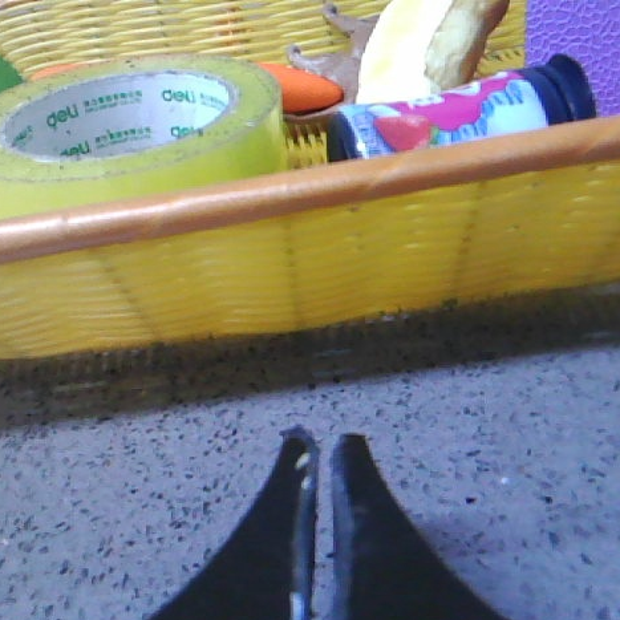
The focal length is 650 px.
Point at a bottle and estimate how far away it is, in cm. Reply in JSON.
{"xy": [529, 98], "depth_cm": 20.4}
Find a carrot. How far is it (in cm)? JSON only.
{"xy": [307, 92], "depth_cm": 30.5}
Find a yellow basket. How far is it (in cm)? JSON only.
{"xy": [611, 198], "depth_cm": 15.4}
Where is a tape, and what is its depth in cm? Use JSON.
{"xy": [118, 129], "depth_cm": 26.4}
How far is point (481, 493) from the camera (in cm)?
15.5
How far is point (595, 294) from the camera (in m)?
0.207
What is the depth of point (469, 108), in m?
0.204
